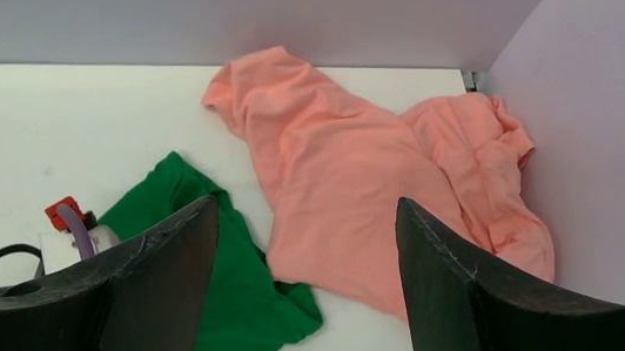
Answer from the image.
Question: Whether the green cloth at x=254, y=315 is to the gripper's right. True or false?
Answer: false

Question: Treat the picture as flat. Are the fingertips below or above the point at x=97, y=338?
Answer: above

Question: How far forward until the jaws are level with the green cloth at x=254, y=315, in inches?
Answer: 3.4 inches

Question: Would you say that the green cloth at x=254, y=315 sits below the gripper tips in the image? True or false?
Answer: true

